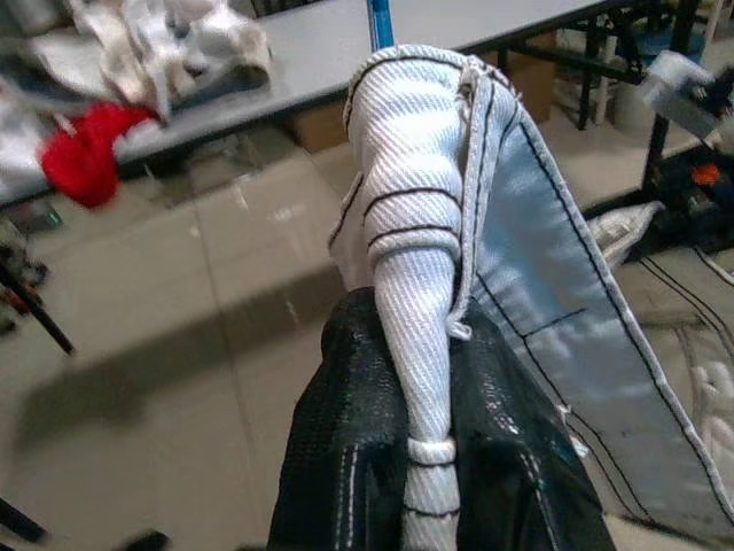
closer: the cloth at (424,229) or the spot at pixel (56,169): cloth at (424,229)
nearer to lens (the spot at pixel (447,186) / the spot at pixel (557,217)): spot at pixel (447,186)
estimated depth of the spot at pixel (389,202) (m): 0.069
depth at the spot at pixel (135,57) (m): 0.654
